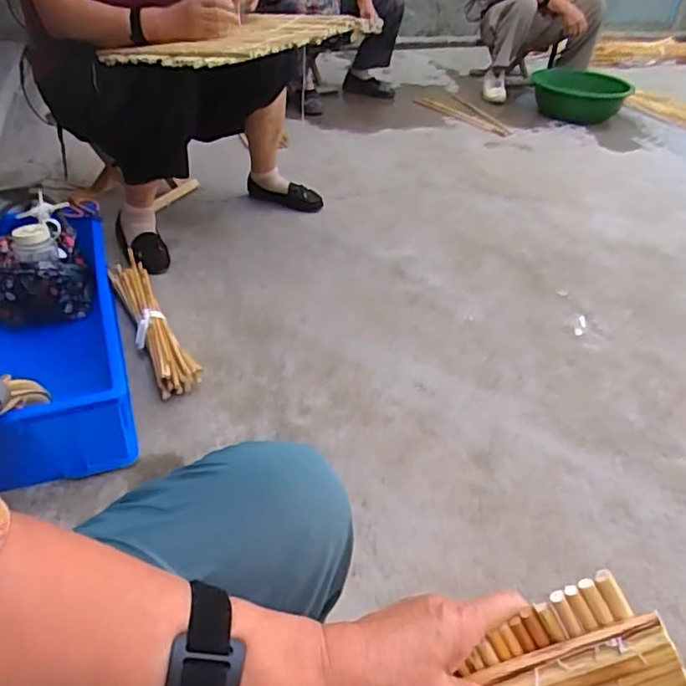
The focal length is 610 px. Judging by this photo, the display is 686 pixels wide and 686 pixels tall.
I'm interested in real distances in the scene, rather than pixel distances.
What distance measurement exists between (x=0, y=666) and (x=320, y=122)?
2.774 m

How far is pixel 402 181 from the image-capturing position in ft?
7.036

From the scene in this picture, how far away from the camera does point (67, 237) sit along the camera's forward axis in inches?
50.75

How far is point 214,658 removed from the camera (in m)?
0.302

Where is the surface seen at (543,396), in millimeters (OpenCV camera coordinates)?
(400, 108, 1215)

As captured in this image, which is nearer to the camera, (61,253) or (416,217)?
(61,253)

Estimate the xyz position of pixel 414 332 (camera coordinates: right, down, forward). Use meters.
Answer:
(0.162, -0.024, 1.380)

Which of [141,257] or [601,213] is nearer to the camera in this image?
[141,257]

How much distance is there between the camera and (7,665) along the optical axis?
0.909 ft

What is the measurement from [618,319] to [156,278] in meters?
1.132

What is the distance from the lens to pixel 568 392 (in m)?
1.231

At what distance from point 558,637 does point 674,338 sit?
4.179 feet

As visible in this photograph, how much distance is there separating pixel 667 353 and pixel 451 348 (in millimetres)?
501

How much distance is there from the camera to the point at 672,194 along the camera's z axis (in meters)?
2.212

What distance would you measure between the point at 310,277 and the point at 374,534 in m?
0.752

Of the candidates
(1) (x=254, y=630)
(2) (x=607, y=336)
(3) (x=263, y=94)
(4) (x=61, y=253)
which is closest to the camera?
(1) (x=254, y=630)

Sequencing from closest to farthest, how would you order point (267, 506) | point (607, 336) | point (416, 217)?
point (267, 506) → point (607, 336) → point (416, 217)

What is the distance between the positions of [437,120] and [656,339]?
67.69 inches

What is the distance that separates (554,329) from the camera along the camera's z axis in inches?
55.67

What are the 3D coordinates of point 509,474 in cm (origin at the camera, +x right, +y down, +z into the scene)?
(28.6, 22.6, 104.4)

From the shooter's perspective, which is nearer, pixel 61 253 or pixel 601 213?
pixel 61 253

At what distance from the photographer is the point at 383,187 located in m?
2.083

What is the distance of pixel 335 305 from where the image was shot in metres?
1.438
